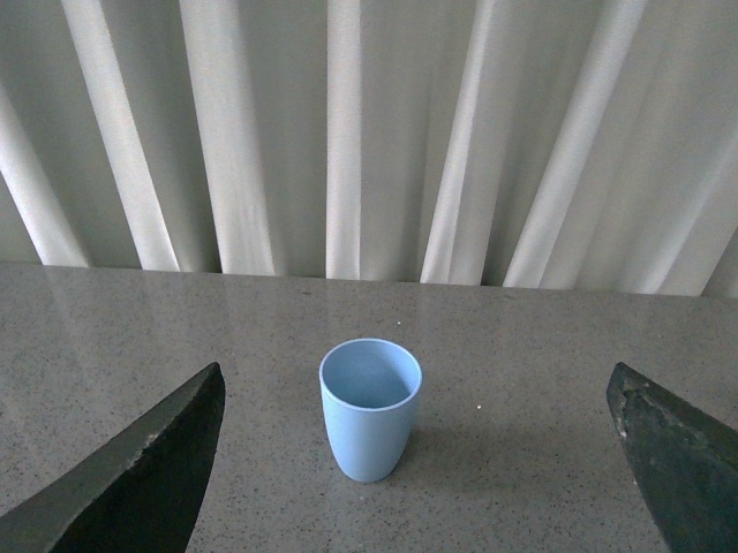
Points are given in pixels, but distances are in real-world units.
| straight-line distance pixel (324, 99) to pixel (173, 335) | 0.331 metres |
| closer one (pixel (465, 297), pixel (42, 487)) | pixel (42, 487) |
| Euclidean distance pixel (102, 482) to pixel (42, 487) | 0.400 metres |
| pixel (102, 482) depth | 0.065 metres |
